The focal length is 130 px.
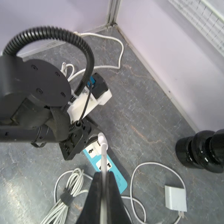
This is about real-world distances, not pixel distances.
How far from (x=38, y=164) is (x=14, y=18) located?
0.420 metres

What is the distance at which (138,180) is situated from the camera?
38.3 cm

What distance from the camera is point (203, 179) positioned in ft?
1.418

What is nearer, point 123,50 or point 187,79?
point 187,79

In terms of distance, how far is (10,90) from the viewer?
0.317ft

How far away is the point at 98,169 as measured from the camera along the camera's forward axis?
33.2cm

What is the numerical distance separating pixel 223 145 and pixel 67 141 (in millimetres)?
329

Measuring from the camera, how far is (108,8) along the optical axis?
51.0cm

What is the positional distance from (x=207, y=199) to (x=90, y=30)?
71.0 cm

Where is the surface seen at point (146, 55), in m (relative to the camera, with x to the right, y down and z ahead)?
(0.150, -0.231, 0.564)

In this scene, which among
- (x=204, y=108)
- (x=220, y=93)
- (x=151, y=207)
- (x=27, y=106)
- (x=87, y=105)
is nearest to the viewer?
(x=27, y=106)

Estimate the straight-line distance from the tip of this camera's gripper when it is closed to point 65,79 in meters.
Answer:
0.117

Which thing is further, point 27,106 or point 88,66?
point 88,66

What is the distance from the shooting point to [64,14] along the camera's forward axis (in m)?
0.432

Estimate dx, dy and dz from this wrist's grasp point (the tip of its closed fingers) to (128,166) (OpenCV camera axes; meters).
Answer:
(0.056, 0.106, 0.293)

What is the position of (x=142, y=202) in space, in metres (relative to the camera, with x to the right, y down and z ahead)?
(0.085, 0.236, 0.368)

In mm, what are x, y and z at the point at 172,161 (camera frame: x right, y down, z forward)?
(191, 148, 427)

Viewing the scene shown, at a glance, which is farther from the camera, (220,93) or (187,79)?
(187,79)

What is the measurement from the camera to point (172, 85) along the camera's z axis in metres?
0.519

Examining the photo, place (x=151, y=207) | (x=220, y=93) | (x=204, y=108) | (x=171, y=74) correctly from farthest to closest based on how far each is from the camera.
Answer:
(x=171, y=74) > (x=204, y=108) > (x=220, y=93) > (x=151, y=207)

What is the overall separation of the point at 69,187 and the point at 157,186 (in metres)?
0.256

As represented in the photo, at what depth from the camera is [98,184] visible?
80mm

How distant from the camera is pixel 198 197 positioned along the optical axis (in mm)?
408

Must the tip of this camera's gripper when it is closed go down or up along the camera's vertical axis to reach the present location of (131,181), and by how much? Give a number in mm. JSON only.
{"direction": "down", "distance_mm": 140}

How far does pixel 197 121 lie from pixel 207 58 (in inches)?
8.09

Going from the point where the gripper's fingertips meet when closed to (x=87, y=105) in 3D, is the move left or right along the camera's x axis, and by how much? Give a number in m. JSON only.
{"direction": "left", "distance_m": 0.034}

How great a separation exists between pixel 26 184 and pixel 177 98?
564 millimetres
